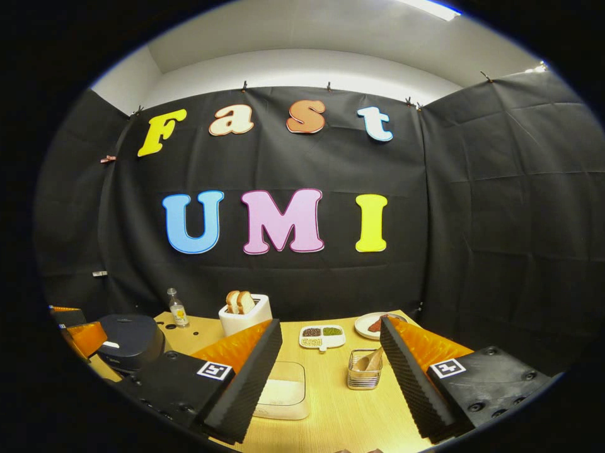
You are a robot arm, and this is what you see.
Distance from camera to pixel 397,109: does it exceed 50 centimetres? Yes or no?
yes

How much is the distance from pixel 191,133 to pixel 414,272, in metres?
Straight line: 1.518 metres.

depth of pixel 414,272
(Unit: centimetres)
98.1 centimetres or so.

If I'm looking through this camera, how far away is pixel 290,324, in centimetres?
The depth is 74.2 centimetres.

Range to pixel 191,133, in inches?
Approximately 33.8 inches.

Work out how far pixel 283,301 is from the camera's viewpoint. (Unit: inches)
Looks like 34.0 inches.

